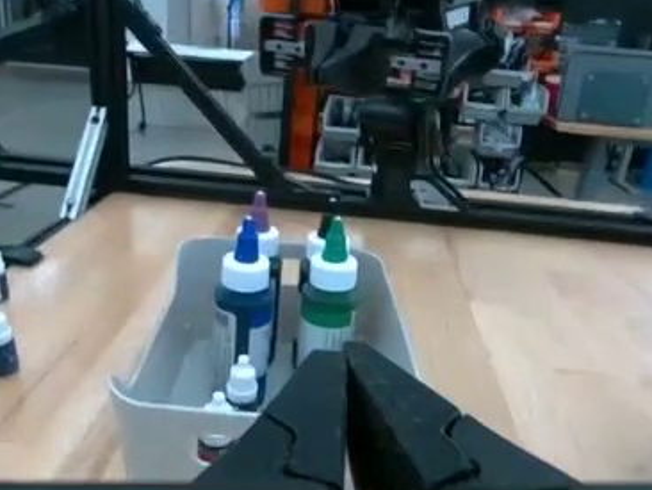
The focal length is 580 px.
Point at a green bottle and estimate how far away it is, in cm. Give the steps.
Position in the image: (328, 303)
Edges: (301, 290), (354, 293)
Apparent size = sqrt((354 - 301)^2 + (293 - 290)^2) = 53 px
True size ≈ 3.1 cm
Depth = focal length * true size / apparent size = 580 * 3.1 / 53 = 33.9 cm
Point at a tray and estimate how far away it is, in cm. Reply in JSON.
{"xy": [163, 448], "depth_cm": 23.6}
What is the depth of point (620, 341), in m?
0.47
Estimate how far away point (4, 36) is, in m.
0.75
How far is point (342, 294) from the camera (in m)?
0.33
